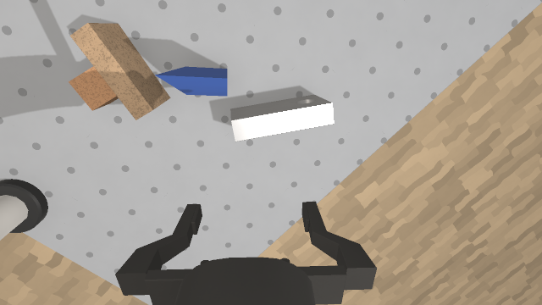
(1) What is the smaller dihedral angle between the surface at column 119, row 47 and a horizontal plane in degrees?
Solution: About 80°.
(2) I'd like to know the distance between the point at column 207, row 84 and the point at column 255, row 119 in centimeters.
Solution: About 9.5 cm.
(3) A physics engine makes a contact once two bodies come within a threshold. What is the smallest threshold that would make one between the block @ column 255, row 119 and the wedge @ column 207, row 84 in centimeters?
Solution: About 2.1 cm.
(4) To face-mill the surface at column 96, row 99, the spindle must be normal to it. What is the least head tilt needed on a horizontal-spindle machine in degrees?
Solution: About 90°.
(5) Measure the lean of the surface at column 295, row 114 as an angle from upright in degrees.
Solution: About 89°.
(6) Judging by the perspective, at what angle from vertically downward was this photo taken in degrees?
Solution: About 21°.
